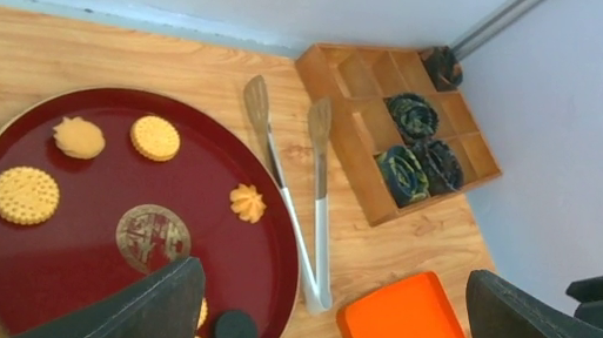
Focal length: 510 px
Between saying the dark red plate @ <143, 213> is on the photo's right and saying it is on the photo's left, which is accurate, the first or the second?
=> the second
With pixel x increasing to the right, is the image centre's x minus the dark red plate @ <143, 213>'s x-coordinate positive or negative?
=> positive
